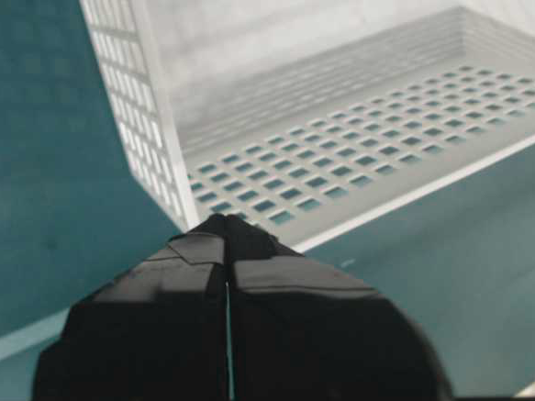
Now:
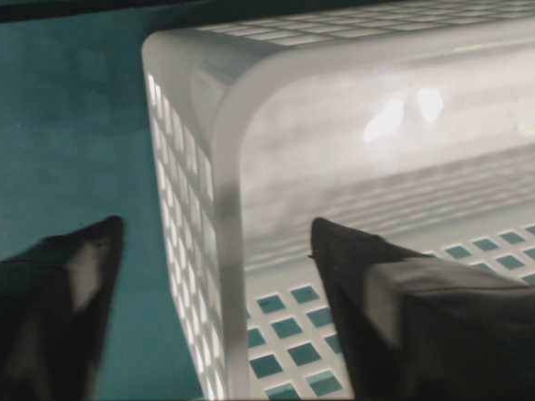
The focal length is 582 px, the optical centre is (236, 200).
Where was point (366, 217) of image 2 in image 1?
[267, 101]
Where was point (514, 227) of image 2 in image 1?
[379, 94]
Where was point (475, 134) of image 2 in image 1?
[335, 29]
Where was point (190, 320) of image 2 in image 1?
[147, 164]
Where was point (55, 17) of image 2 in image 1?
out of view
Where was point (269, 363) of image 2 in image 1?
[210, 196]
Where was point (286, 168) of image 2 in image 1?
[199, 67]
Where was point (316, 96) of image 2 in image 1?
[209, 10]
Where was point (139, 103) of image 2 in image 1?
[82, 27]
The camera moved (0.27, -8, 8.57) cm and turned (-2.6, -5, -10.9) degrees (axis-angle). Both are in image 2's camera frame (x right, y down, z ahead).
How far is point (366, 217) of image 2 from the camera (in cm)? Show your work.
Same point in image 1: (267, 101)
Lens distortion: small
Without the rotation = (267, 101) rotated by (2.6, 5, 10.9) degrees = (340, 85)
Shift in y = 85 - 217 = -132 px
Pixels from centre = 85 - 200 = -115 px
Depth = (focal length * move down - pixels from centre * move ahead) / shift = (582 * (-8) - (-115) * 8.57) / (-132) = (-4656 - (-985.55)) / (-132) = -3670.45 / (-132) = 27.8 cm
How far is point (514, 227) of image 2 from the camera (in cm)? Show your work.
Same point in image 1: (379, 94)
Lens distortion: small
Without the rotation = (379, 94) rotated by (2.6, 5, 10.9) degrees = (456, 98)
Shift in y = 98 - 227 = -129 px
Pixels from centre = 98 - 200 = -102 px
Depth = (focal length * move down - pixels from centre * move ahead) / shift = (582 * (-8) - (-102) * 8.57) / (-129) = (-4656 - (-874.14)) / (-129) = -3781.86 / (-129) = 29.3 cm
